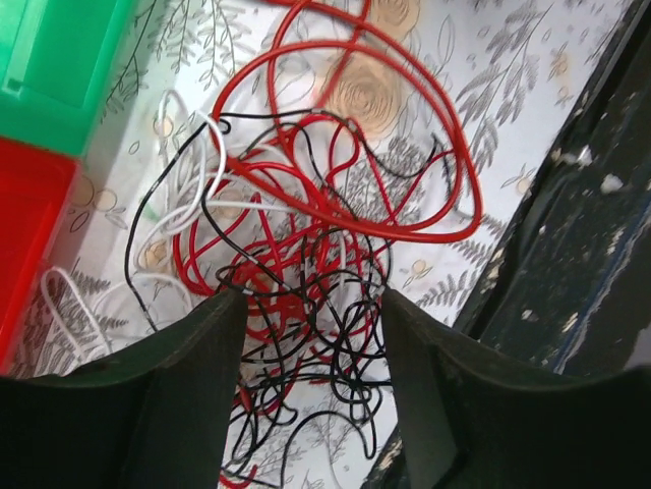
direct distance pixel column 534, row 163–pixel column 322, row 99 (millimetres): 123
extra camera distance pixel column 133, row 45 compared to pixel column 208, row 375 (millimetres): 57
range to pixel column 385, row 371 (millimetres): 221
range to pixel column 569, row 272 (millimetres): 243
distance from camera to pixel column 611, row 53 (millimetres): 213
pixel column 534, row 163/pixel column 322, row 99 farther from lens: pixel column 534, row 163
